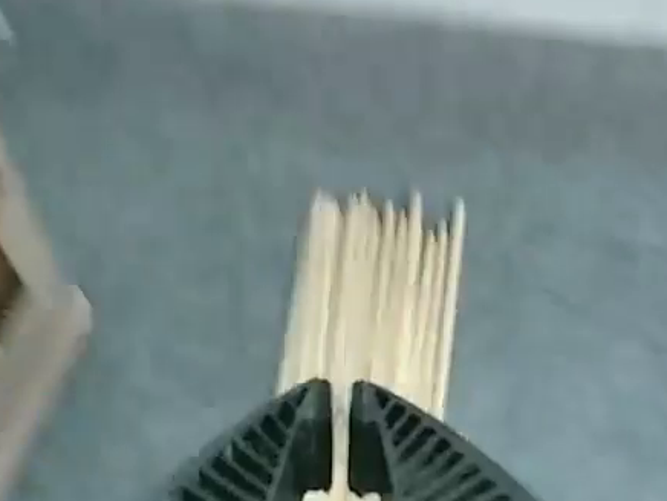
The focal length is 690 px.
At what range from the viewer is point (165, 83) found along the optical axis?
1.172 ft

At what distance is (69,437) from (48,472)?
0.55 inches

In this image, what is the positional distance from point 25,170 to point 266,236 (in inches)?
4.40

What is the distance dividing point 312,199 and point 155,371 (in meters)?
0.106

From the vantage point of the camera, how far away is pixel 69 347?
11.30 inches

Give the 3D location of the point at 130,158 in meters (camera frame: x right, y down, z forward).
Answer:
(-0.095, -0.043, 0.334)

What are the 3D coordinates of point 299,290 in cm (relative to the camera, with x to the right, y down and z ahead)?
(-1.5, 1.8, 30.7)

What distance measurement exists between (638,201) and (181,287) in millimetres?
235

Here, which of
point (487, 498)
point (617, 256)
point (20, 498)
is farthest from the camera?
point (617, 256)

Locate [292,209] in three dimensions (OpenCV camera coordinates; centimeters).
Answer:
(-1.9, -2.0, 32.9)

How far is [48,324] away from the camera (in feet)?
0.904

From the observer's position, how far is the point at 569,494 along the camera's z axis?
0.279 meters

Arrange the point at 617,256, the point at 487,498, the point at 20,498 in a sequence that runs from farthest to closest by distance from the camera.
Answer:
the point at 617,256 → the point at 20,498 → the point at 487,498

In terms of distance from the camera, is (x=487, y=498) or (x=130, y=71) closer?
(x=487, y=498)

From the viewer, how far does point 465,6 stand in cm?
40.9

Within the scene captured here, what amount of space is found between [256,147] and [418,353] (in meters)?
0.130

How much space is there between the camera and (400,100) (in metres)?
0.368

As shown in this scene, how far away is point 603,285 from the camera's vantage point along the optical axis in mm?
327

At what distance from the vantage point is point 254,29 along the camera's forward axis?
38.2cm

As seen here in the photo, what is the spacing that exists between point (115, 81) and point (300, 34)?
3.96 inches

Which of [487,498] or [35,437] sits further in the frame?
[35,437]

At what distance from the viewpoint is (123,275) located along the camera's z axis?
0.306m
